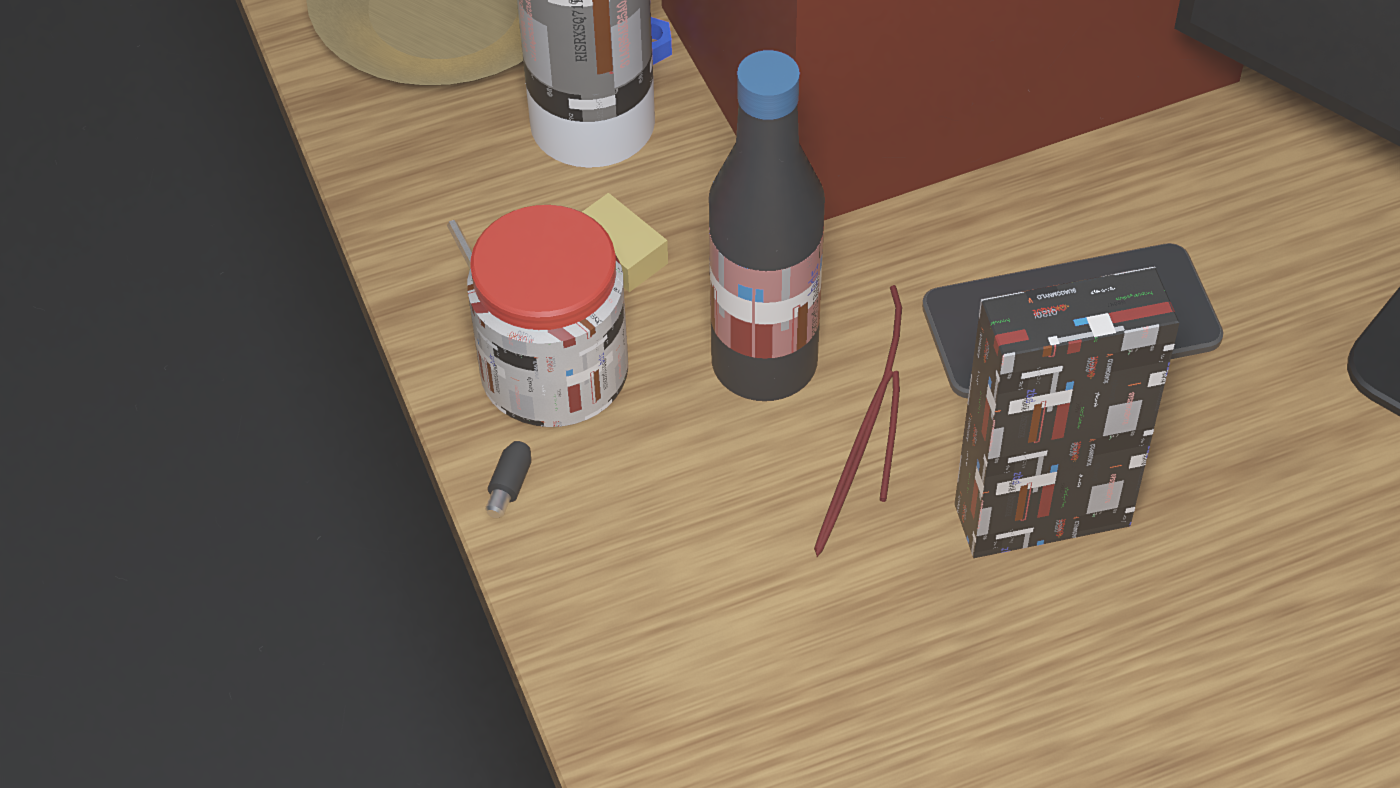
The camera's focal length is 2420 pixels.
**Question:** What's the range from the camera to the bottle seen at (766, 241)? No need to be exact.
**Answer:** 1.2 m

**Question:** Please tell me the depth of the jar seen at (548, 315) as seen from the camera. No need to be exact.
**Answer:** 1.3 m

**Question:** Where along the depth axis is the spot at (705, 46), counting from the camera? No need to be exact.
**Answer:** 1.5 m

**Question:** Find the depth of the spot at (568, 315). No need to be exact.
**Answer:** 1.3 m

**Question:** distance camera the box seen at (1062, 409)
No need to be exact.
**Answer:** 1.2 m

